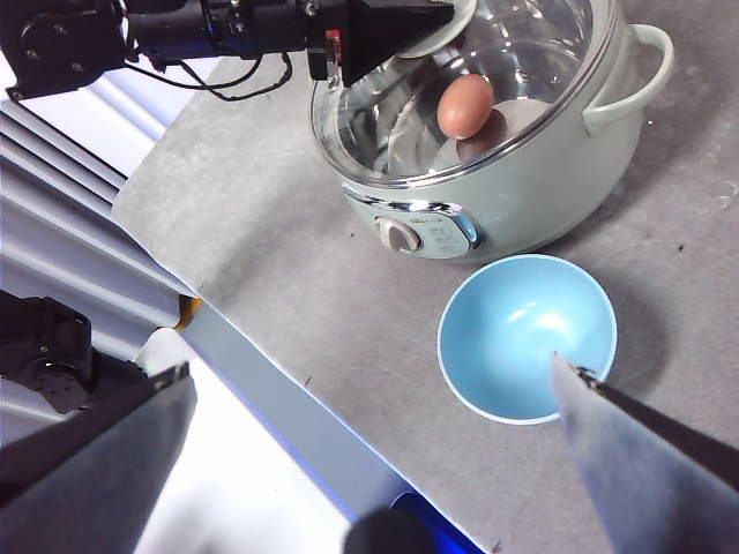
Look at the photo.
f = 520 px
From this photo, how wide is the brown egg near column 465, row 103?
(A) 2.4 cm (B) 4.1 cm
B
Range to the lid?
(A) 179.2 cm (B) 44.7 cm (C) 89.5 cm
B
